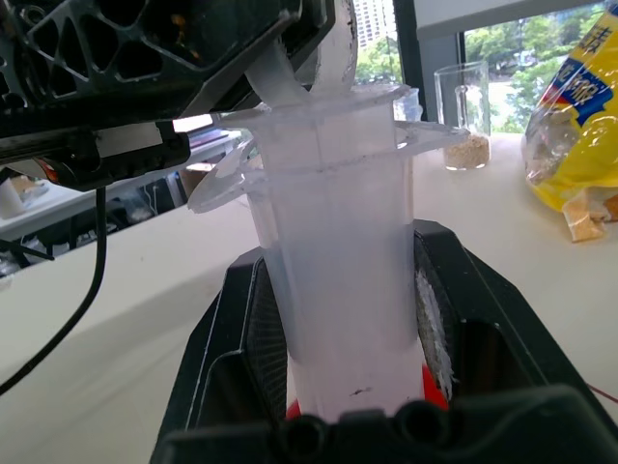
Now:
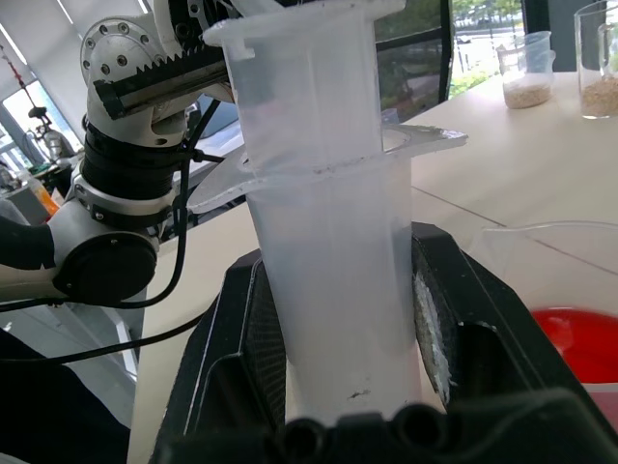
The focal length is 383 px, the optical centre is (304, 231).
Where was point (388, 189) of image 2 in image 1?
moved
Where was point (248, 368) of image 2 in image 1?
on the gripper
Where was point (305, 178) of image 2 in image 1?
moved
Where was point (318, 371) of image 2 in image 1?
moved
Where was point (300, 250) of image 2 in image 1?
moved
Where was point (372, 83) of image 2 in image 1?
moved
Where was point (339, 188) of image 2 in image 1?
moved
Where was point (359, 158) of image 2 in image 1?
moved
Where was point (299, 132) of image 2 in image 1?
moved
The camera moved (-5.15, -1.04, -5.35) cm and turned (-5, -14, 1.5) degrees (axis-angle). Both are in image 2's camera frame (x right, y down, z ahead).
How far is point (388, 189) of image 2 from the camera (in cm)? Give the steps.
Same point in image 1: it moved, so can't triangulate
Estimated depth ≈ 7.0 cm
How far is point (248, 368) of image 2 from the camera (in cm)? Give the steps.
Same point in image 1: it moves with the camera, so can't triangulate
Estimated depth ≈ 6.1 cm
